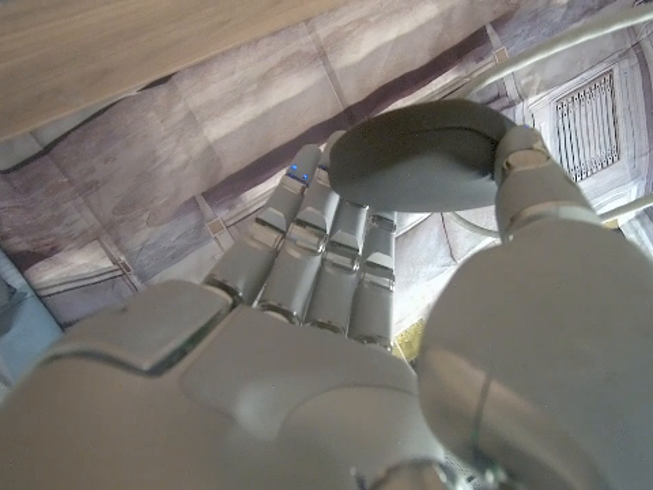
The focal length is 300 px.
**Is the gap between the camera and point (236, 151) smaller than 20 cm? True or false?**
false

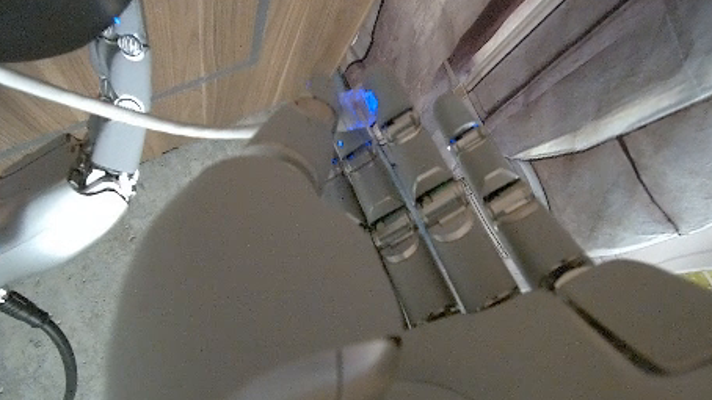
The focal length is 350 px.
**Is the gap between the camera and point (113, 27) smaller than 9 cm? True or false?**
false

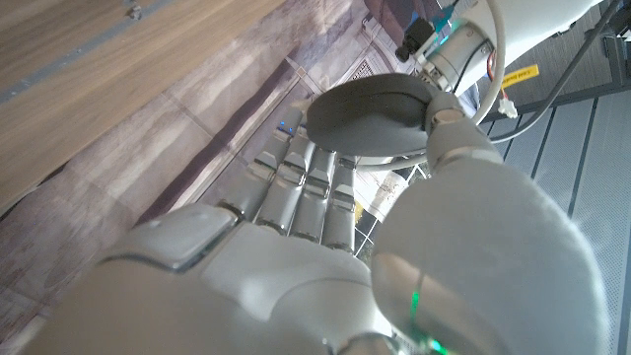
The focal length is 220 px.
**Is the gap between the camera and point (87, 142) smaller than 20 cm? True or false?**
false

